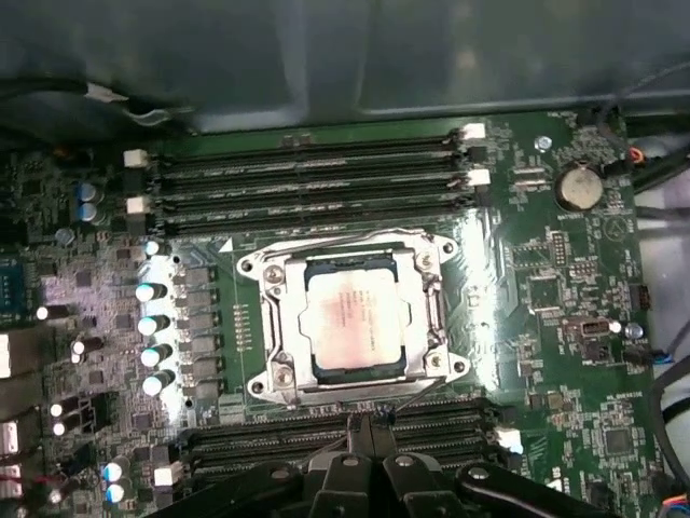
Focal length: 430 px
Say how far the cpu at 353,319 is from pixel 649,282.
161 millimetres
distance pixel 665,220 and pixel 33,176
319 millimetres
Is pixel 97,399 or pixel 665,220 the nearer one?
pixel 97,399
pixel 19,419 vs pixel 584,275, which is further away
pixel 584,275
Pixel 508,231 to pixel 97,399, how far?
205 millimetres
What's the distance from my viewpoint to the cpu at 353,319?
193 millimetres
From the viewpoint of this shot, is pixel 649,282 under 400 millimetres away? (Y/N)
Y
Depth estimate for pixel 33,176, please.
197 millimetres
